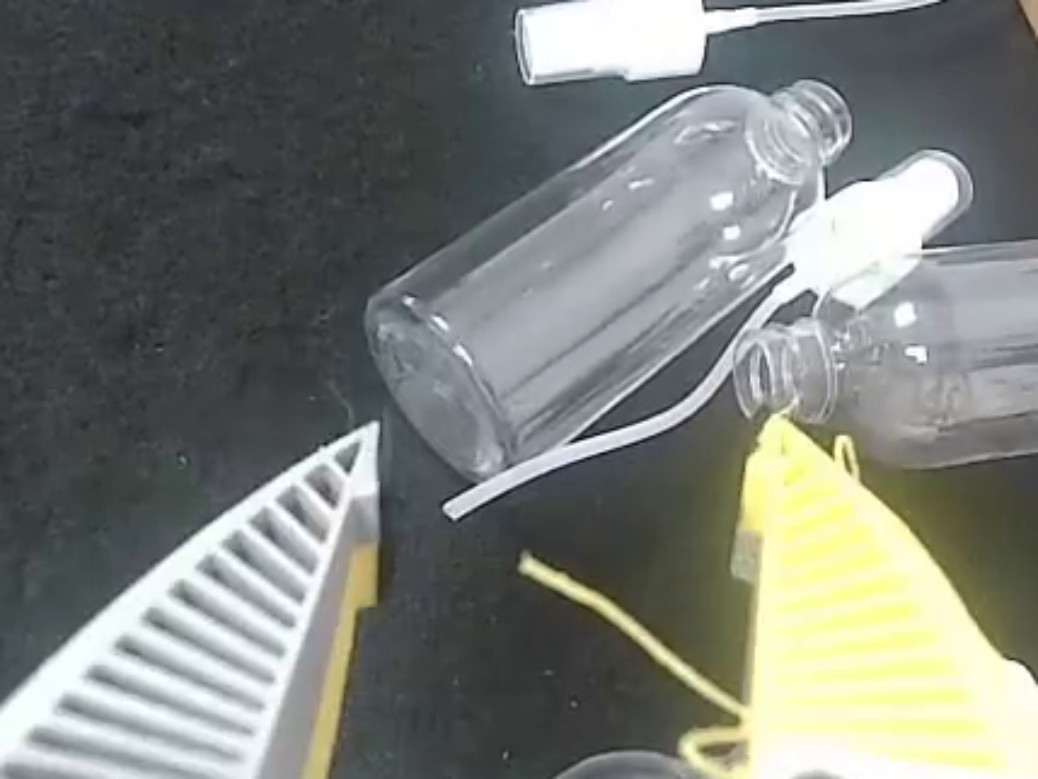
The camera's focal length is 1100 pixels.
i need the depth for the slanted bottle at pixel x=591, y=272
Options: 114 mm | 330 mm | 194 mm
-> 194 mm
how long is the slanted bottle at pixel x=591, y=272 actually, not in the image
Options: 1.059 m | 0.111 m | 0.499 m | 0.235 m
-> 0.111 m
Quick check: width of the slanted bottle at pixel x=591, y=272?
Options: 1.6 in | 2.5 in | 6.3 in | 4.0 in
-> 1.6 in
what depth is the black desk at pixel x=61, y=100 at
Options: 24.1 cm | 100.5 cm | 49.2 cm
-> 24.1 cm
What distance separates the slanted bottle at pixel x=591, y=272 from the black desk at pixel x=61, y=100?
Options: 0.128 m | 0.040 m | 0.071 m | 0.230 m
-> 0.128 m
